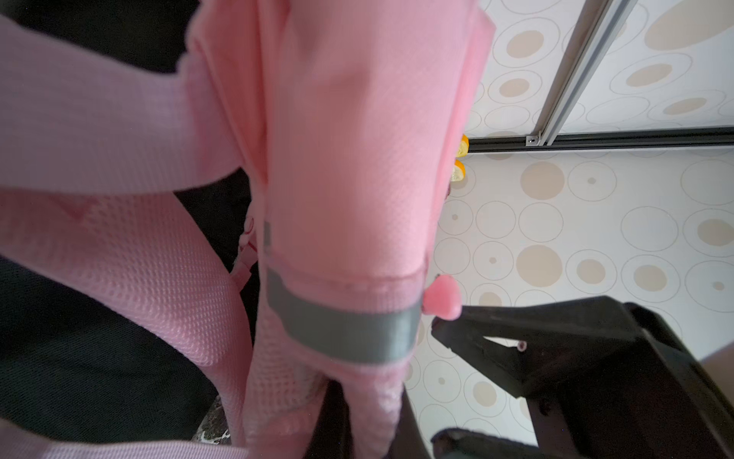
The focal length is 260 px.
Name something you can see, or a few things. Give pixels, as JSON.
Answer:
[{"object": "grey reflective band", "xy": [345, 329]}]

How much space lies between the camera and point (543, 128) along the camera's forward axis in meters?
0.687

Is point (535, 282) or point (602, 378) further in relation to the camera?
point (535, 282)

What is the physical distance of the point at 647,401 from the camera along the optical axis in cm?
9.8

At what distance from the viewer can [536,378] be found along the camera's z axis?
12.9 cm

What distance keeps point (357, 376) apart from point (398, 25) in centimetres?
7.6

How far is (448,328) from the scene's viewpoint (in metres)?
0.112

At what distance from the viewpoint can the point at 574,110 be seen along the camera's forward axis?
0.613 m

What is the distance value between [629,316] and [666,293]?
30.99 inches

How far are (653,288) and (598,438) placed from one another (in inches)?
30.83

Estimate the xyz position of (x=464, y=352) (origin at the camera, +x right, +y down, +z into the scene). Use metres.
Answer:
(0.047, 0.055, 0.122)

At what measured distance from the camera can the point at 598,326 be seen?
107 mm

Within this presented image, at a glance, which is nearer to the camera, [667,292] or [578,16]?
[578,16]

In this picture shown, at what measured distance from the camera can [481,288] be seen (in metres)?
0.749

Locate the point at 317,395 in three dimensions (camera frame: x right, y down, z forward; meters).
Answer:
(-0.016, 0.053, 0.088)

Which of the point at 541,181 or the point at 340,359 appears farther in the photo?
the point at 541,181

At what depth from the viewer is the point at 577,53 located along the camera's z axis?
0.468 meters

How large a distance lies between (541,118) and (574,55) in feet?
0.663
